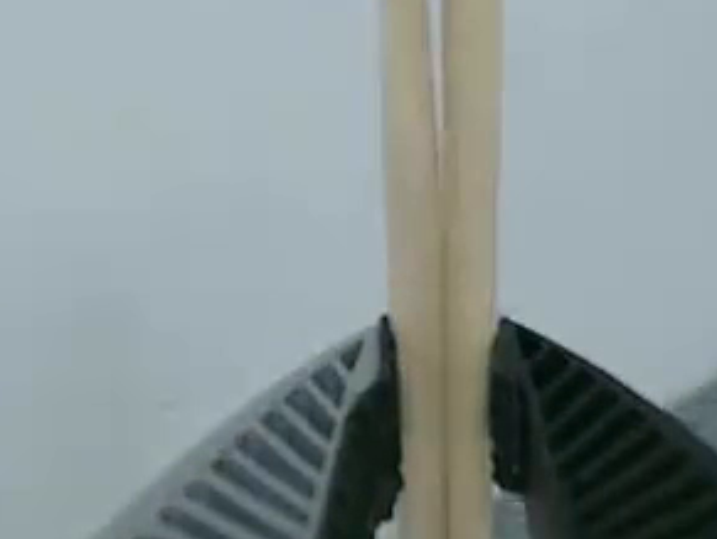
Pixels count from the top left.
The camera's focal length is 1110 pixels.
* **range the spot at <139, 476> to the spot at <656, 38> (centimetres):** 31.5
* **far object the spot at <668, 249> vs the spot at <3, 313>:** spot at <668, 249>
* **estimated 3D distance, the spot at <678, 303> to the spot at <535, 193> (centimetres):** 16.1
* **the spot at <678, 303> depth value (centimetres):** 64.4
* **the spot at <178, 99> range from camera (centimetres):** 40.5
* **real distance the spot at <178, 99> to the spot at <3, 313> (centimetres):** 9.3
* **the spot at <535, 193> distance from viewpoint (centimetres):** 53.4
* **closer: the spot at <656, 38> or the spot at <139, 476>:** spot at <139, 476>
